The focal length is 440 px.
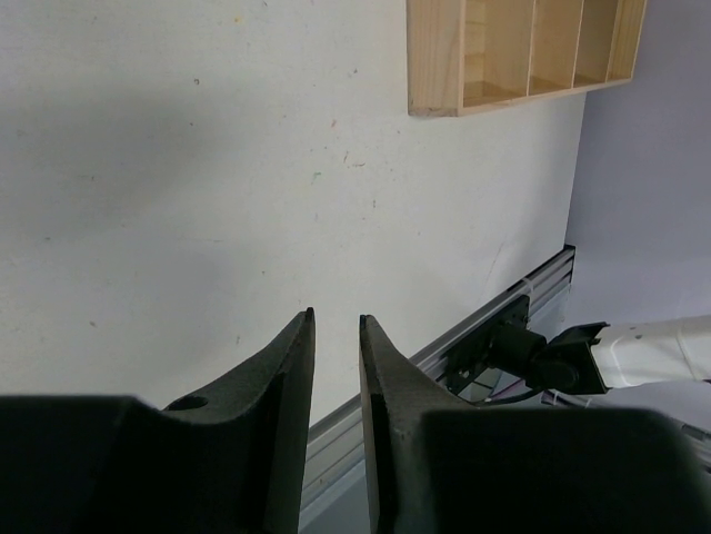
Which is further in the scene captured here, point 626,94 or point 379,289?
point 626,94

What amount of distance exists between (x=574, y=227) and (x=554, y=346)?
0.33 m

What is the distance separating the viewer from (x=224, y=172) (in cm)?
26.2

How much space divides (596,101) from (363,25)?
518 millimetres

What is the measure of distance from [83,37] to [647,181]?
730 mm

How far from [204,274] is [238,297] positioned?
3.1cm

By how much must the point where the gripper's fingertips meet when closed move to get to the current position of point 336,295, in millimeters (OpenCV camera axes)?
(-9, 3, 212)

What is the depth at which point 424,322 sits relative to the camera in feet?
1.55

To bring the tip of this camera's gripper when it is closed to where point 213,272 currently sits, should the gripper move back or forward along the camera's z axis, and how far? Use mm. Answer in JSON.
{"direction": "forward", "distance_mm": 125}

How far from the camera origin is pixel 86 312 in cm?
22.6

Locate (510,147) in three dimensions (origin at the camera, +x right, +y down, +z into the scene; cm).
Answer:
(18.4, -14.4, 50.9)

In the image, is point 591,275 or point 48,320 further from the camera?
point 591,275

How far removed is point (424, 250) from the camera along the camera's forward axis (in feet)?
1.44

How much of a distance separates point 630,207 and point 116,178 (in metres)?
0.73

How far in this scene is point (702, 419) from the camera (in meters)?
0.71

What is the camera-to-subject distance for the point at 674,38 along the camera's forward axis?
1.897ft

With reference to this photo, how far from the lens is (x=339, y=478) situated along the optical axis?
43.0cm

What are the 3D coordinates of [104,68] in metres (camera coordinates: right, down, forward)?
(-0.118, -0.095, 0.204)

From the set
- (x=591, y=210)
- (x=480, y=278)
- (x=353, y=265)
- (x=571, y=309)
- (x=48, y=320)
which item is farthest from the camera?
(x=571, y=309)

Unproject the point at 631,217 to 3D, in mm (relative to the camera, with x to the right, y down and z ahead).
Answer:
(442, -83, 684)

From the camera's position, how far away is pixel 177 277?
10.14 inches

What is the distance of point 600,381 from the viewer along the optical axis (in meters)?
0.47

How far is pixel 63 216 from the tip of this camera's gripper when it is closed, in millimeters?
153

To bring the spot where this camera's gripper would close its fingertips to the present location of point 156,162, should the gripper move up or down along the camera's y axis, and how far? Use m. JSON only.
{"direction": "up", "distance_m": 0.075}

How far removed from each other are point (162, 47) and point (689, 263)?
75.1 cm

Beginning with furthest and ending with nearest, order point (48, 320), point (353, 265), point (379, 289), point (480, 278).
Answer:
1. point (480, 278)
2. point (379, 289)
3. point (353, 265)
4. point (48, 320)
